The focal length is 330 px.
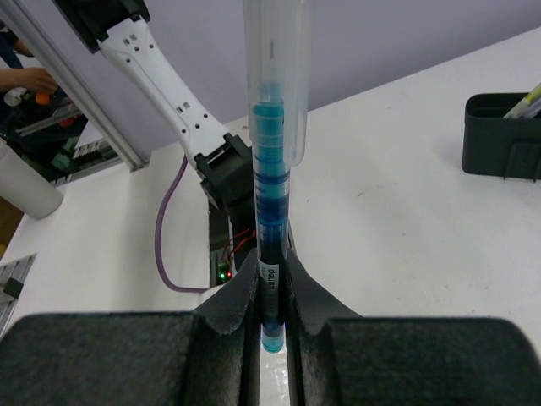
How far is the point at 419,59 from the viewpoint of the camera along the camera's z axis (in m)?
0.69

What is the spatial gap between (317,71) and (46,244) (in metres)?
0.66

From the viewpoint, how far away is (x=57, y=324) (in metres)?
0.03

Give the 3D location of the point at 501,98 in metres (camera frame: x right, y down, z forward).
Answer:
(0.284, -0.139, 0.416)

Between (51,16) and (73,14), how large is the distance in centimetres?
24.0

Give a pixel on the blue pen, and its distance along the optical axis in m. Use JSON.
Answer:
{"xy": [270, 169], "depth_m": 0.088}

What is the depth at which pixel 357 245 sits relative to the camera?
454 mm

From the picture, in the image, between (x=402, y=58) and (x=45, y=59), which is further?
(x=402, y=58)

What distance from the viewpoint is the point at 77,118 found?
1.26 metres

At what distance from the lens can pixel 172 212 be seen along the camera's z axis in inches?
24.02

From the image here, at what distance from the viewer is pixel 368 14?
0.62 metres

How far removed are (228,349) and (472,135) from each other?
46.5 cm

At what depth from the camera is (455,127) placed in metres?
0.54

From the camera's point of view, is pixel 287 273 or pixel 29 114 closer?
pixel 287 273

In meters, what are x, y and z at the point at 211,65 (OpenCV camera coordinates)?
(-0.127, -0.277, 0.644)

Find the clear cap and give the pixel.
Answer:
(272,51)

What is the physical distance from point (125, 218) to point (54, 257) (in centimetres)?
15.7

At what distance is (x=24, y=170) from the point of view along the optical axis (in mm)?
686

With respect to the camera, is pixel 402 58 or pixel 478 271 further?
pixel 402 58
